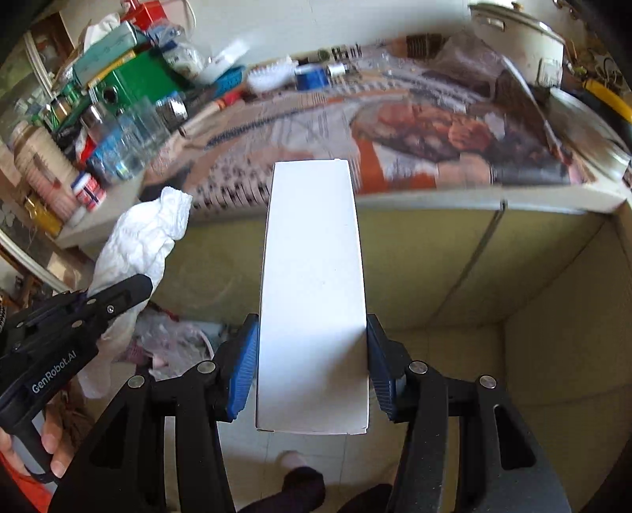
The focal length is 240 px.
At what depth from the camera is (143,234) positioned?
0.406ft

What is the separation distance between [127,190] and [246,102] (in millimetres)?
296

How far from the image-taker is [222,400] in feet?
0.21

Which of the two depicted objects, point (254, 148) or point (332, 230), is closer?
point (332, 230)

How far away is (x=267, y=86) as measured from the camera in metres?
0.39

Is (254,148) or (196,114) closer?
(254,148)

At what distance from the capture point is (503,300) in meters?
0.51

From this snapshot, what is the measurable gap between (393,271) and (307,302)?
1.150ft

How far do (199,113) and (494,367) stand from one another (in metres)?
1.15

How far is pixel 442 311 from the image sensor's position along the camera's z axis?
59.8cm

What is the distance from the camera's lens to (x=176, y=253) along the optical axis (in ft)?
1.44

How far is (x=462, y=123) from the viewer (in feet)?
0.78

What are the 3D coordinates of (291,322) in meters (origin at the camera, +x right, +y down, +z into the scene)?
(-0.008, 0.027, 0.105)

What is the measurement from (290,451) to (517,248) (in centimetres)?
90.9

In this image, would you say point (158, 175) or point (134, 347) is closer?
point (158, 175)

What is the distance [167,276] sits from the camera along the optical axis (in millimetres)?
562

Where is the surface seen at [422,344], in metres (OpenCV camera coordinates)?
(0.401, 0.298, 0.759)
